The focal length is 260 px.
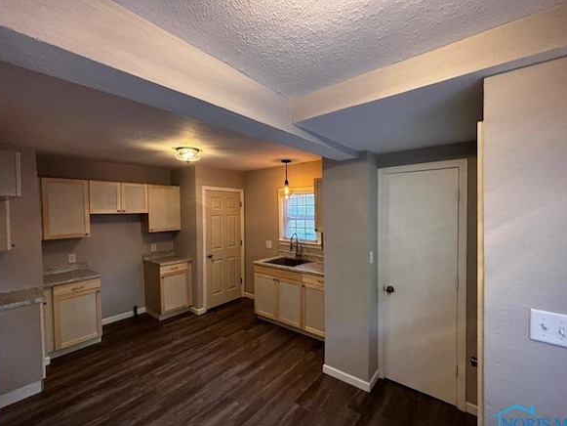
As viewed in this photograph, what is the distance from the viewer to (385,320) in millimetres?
2537

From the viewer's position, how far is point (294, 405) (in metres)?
2.20

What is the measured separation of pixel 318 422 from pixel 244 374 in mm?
924

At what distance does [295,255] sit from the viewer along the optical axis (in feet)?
13.6

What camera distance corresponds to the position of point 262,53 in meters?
1.13

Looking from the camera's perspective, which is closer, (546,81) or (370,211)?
(546,81)

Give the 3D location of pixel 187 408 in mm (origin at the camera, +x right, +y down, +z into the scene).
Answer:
(-818, 1680, 2187)

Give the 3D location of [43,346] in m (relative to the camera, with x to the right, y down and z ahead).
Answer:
(-2.37, 1.32, 2.56)

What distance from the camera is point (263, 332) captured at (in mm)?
3550

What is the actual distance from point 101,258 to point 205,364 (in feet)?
7.66

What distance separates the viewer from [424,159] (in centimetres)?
231

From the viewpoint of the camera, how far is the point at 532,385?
994 millimetres

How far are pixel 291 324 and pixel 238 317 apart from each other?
101 cm

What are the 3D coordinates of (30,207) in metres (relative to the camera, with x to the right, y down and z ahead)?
(-2.72, -0.05, 2.82)

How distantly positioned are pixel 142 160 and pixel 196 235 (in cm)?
134

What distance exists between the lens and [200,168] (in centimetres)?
414

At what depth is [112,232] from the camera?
156 inches

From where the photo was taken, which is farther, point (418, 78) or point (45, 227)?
point (45, 227)

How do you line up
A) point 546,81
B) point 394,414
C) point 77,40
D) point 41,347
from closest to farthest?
point 77,40, point 546,81, point 394,414, point 41,347

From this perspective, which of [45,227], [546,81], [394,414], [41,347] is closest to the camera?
[546,81]

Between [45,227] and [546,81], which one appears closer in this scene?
[546,81]

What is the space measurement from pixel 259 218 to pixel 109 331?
277cm

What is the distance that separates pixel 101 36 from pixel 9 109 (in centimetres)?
163
